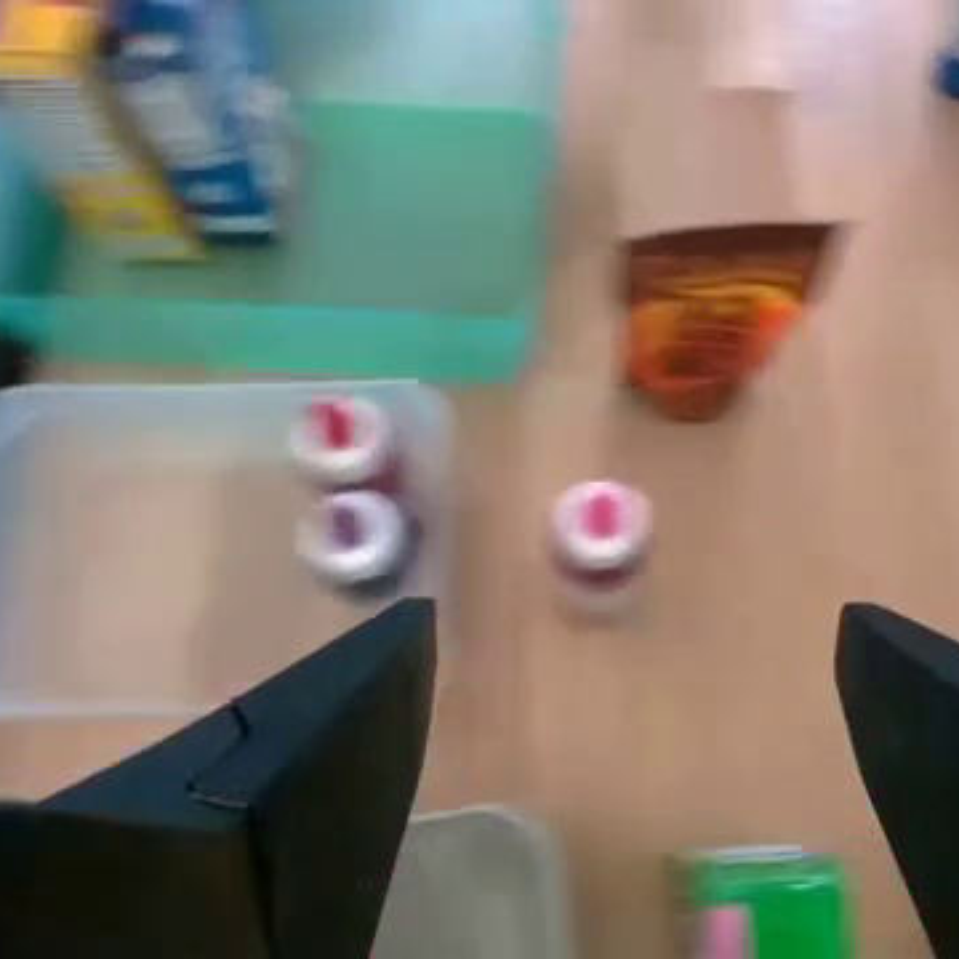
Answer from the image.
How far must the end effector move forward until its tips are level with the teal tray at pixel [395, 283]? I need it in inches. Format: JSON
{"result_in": 13.4}
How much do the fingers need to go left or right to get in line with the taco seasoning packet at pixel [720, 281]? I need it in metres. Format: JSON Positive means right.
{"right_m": 0.050}
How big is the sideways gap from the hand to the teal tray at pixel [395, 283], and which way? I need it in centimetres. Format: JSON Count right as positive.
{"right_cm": -9.0}
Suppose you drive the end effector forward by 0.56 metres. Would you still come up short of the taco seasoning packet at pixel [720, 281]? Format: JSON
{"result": false}
